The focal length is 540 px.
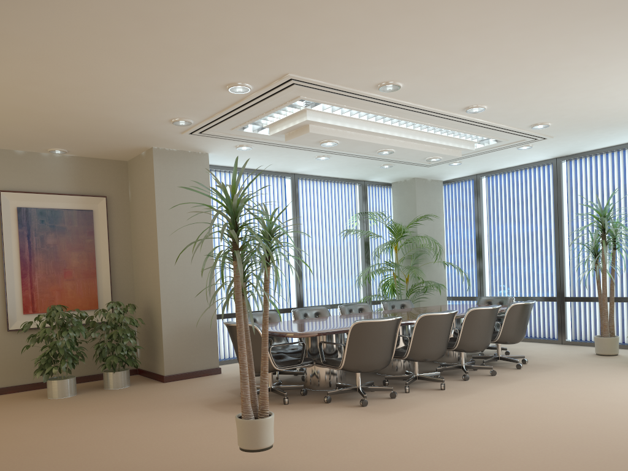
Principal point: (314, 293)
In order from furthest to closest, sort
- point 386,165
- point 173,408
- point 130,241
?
1. point 386,165
2. point 130,241
3. point 173,408

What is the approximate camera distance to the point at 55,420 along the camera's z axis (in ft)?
17.3

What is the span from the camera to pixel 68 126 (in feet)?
19.3

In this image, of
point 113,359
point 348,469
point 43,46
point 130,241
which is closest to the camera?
point 348,469

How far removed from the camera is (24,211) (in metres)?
6.82

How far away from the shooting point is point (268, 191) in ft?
29.5

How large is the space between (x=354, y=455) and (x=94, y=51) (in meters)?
3.54

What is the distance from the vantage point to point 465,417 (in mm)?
4744

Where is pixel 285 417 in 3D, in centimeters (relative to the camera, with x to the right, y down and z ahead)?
(-26, 115, 501)

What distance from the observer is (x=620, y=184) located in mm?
8147

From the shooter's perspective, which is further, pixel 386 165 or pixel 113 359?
pixel 386 165

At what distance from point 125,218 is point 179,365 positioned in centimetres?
226

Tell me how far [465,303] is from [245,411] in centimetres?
783

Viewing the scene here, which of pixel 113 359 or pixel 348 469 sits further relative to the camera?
pixel 113 359

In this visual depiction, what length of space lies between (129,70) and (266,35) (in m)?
1.28

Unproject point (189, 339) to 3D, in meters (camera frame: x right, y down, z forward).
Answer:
(-1.67, 0.62, 7.23)

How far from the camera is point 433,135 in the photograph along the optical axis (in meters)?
6.95

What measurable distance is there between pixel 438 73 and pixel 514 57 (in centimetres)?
64

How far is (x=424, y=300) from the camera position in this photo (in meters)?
10.2

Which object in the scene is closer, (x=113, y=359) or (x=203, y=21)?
(x=203, y=21)

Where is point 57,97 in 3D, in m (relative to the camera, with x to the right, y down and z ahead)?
(-2.37, -1.80, 4.99)

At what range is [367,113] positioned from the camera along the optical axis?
5966 mm

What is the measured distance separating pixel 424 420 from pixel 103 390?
13.3 ft
